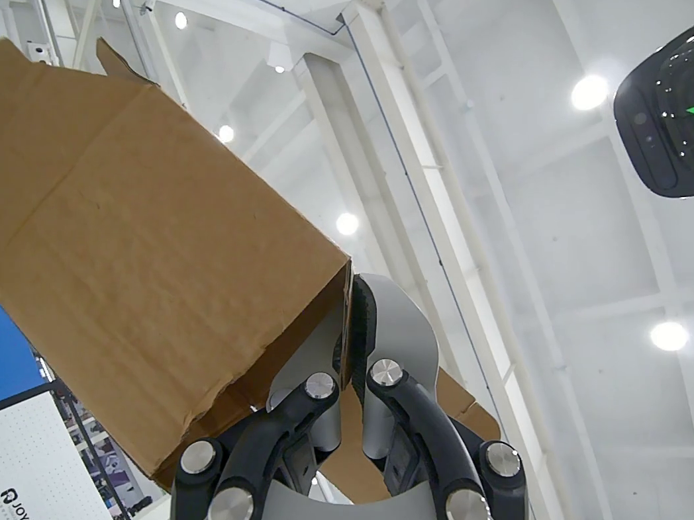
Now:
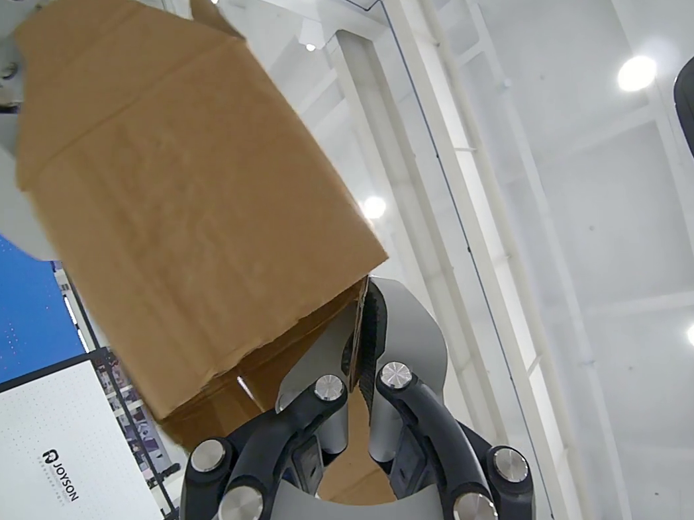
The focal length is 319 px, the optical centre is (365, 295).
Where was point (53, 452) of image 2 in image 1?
[11, 492]
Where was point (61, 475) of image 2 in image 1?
[21, 515]
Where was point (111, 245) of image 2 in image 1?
moved
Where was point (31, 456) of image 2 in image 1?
out of view
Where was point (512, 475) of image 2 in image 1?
on the gripper
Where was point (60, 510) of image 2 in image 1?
out of view
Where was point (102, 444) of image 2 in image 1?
[63, 481]
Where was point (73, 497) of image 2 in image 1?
out of view
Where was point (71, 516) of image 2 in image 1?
out of view
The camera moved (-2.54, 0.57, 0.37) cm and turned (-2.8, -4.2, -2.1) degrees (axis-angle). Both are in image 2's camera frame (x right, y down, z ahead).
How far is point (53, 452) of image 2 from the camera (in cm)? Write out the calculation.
Same point in image 1: (11, 492)
Lens distortion: too large to triangulate
Depth ≈ 202.6 cm
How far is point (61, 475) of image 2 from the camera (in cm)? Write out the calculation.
Same point in image 1: (21, 515)
Lens distortion: too large to triangulate
Depth ≈ 204.0 cm
